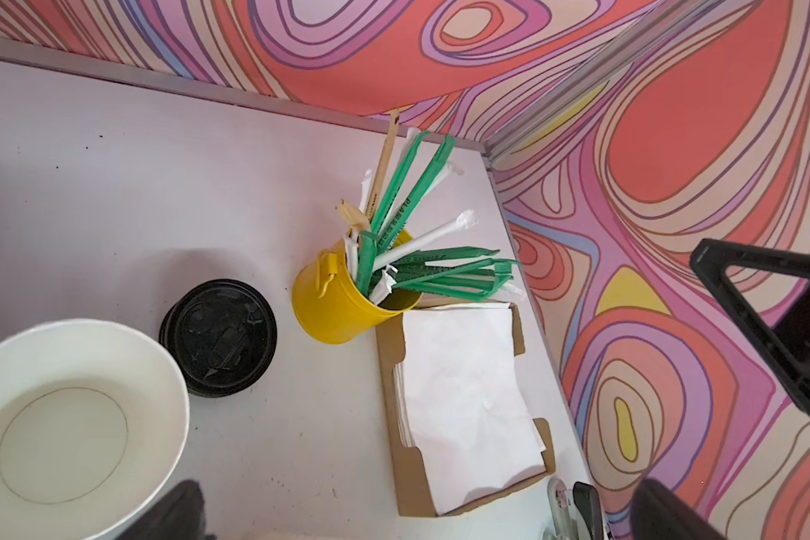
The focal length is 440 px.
How far laterally do the gripper fingers have to travel to be aligned with the black lid located at (219, 332)? -> Left 0.171 metres
sideways offset the white napkin located at (472, 432) vs gripper -> Right 0.066 metres
how far do the fingers have to go forward to get to the black lid located at (219, 332) -> 0.253 metres
Along the approach direction, how far is the white napkin located at (472, 432) past the fingertips? -> 0.307 metres
